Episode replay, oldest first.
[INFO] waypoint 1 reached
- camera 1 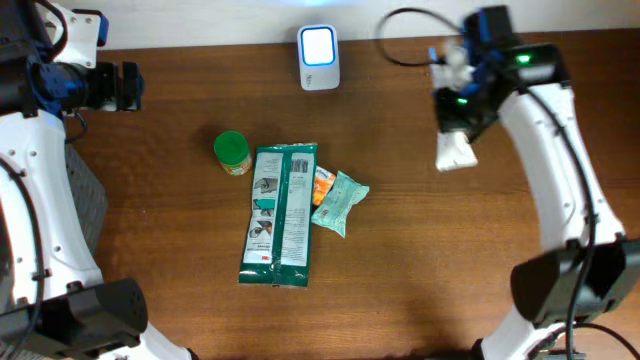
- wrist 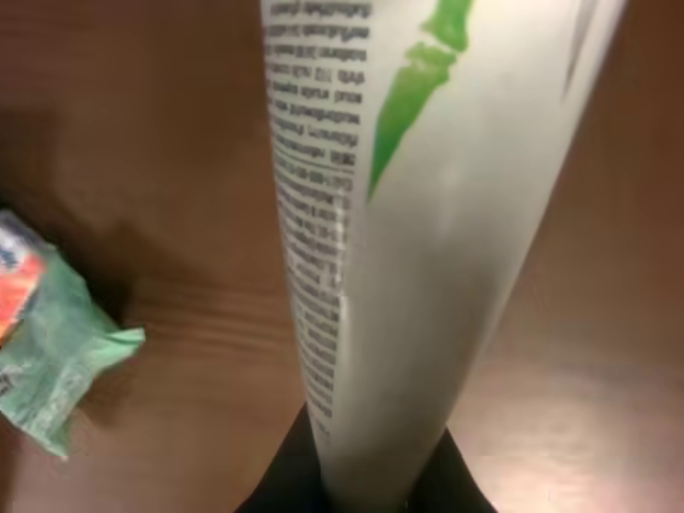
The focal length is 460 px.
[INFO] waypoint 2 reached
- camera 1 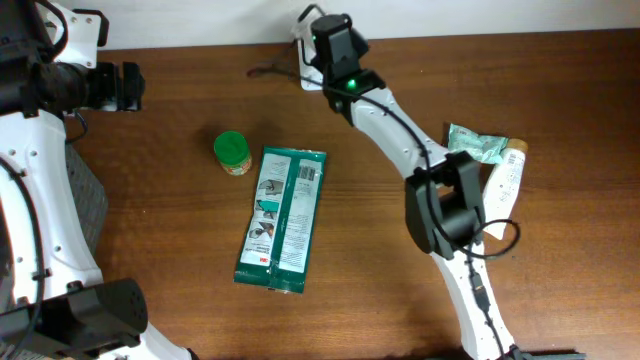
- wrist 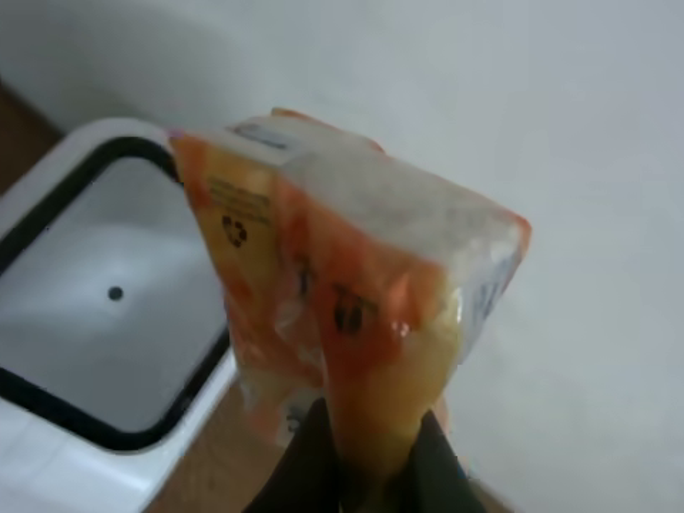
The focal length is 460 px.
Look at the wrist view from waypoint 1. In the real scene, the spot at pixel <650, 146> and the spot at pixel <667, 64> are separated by 4.7 centimeters, point to point.
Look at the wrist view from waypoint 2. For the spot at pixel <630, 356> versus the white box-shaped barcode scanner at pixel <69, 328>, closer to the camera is the white box-shaped barcode scanner at pixel <69, 328>.
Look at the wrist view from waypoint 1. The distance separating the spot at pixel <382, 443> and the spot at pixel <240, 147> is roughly 25.0 centimeters.
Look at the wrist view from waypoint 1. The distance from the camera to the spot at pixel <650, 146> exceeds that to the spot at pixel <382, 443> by 19.5 centimeters.
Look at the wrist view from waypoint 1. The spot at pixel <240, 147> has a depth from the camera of 29.0 centimeters.
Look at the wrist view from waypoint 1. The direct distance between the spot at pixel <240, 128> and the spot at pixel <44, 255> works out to 14.4 centimeters.
